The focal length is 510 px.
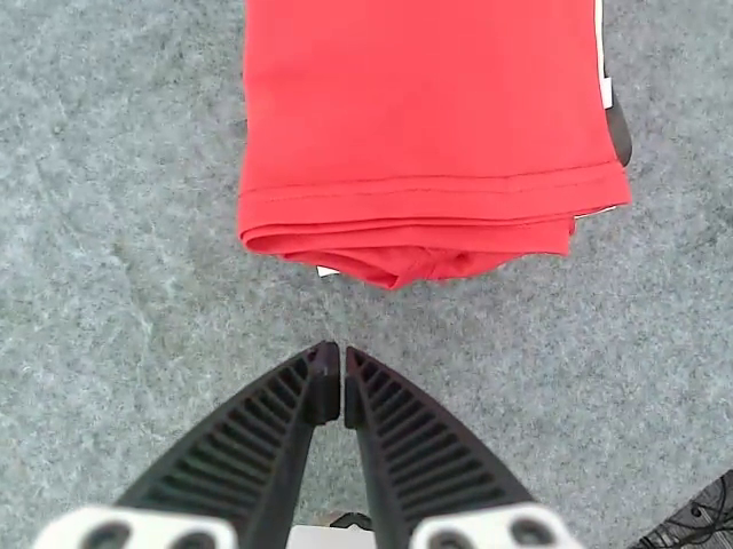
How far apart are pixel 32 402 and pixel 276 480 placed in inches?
9.02

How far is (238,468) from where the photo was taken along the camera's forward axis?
89 mm

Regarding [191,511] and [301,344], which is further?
[301,344]

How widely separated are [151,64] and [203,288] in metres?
0.13

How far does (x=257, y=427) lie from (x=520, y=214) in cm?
14.0

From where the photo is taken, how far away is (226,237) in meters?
0.27

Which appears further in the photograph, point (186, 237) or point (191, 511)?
point (186, 237)

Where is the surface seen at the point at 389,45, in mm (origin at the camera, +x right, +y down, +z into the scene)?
(5, -95, 213)

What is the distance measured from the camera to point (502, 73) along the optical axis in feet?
0.69

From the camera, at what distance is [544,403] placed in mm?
268

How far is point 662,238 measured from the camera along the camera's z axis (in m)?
0.28

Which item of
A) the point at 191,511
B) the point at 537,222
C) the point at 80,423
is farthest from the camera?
the point at 80,423

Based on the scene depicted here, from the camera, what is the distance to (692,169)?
28.8 centimetres

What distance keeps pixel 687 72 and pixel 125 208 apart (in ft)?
1.05

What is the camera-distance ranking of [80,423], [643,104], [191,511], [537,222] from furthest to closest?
1. [643,104]
2. [80,423]
3. [537,222]
4. [191,511]

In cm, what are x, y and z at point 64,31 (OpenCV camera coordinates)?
(-17.2, -13.4, 28.3)

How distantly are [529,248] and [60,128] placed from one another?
25.0 cm

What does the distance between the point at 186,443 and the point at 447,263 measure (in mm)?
141

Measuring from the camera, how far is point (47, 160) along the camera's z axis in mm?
273

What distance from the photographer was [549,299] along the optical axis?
10.84 inches

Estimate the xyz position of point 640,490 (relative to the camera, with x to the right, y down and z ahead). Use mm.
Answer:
(134, 110, 265)

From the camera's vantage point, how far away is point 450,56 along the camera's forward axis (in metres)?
0.21

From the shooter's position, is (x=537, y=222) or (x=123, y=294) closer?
(x=537, y=222)
